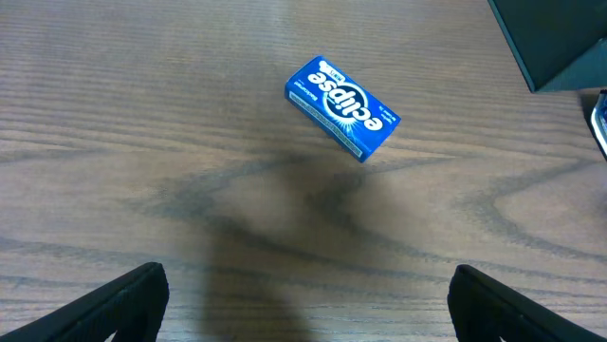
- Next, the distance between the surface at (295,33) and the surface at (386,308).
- 219mm
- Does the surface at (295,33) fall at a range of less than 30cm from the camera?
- Yep
